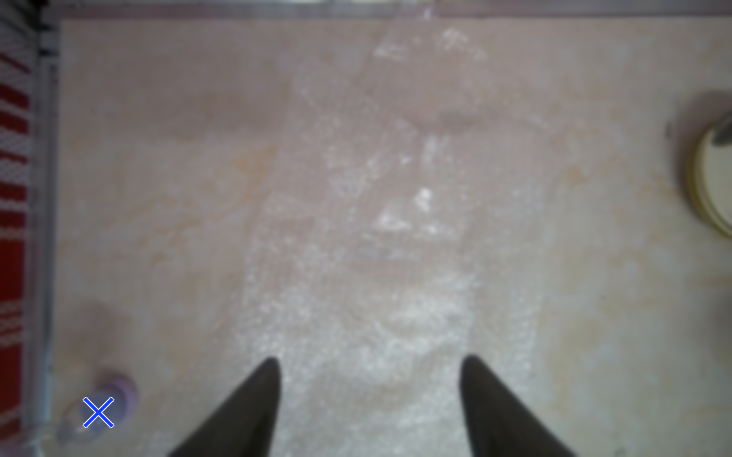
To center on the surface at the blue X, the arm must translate left.
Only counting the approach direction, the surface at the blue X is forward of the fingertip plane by 3.2 inches.
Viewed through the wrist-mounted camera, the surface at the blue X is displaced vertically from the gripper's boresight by 6.7 inches down.
